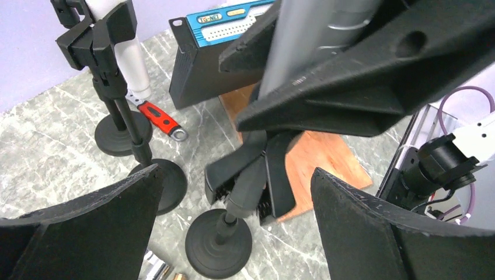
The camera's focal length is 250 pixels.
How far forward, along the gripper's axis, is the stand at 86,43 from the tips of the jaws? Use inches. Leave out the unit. 4.2
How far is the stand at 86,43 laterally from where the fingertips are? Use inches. 4.9 left
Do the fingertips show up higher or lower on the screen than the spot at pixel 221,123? lower
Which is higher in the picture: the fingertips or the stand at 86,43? the stand at 86,43
